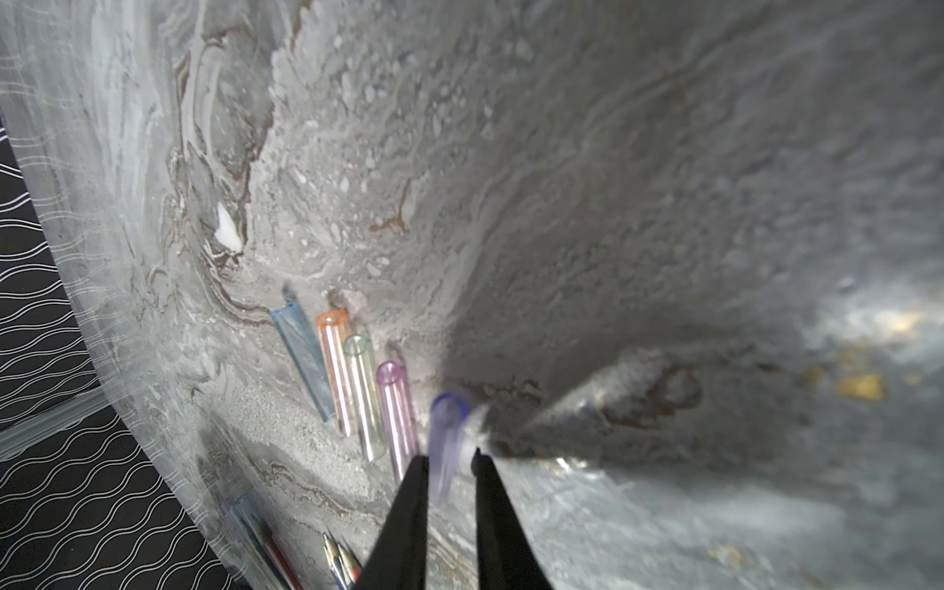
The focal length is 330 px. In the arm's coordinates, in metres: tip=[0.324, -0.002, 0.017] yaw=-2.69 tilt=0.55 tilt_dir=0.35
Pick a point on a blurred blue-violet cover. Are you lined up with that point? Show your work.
Blurred blue-violet cover: at (446, 438)
Going straight down, the gripper lands at: (476, 449)
Error right in the image ≈ -0.010 m
Error up in the image ≈ 0.000 m
Image right, in the arm's axes = (cos(yaw), sin(yaw)) = (cos(-2.69), sin(-2.69)) = (-0.900, -0.436)
Image up, in the arm's axes = (-sin(yaw), cos(yaw)) = (0.436, -0.900)
Move = error right · image right + error up · image up = -0.010 · (-0.900, -0.436) + 0.000 · (0.436, -0.900) = (0.009, 0.004) m
Target = tip + move = (0.324, -0.002) + (0.009, 0.004) = (0.333, 0.002) m
Length of the move = √(0.009² + 0.004²) = 0.010 m
Lined up (within 0.02 m)? 0.010 < 0.02, so yes
